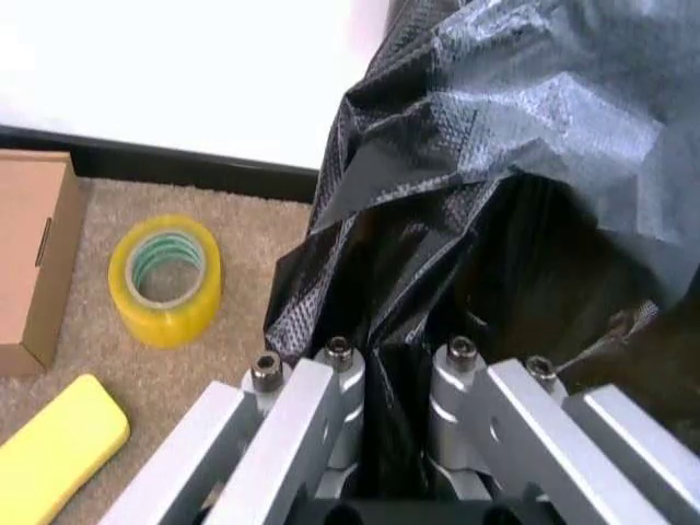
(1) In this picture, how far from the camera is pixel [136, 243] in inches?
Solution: 16.8
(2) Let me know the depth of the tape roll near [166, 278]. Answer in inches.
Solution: 17.7
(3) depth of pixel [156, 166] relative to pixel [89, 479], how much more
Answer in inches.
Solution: 5.9
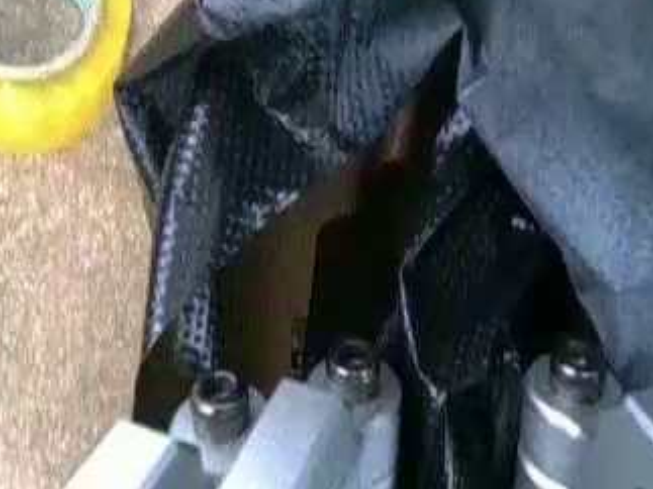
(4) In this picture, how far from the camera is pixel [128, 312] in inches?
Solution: 15.5
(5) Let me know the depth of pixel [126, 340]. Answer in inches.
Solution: 15.4
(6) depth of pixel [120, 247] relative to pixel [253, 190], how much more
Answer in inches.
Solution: 11.4
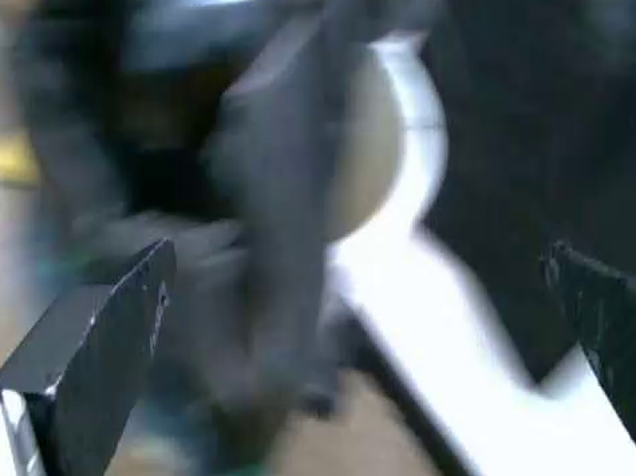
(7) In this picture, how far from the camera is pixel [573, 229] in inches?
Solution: 16.5
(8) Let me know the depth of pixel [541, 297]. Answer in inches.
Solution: 17.7
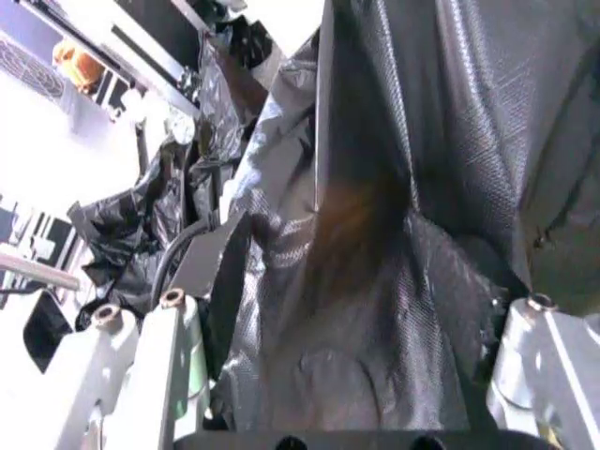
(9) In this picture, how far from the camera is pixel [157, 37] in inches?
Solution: 38.2
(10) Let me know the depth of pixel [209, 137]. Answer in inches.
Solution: 33.5
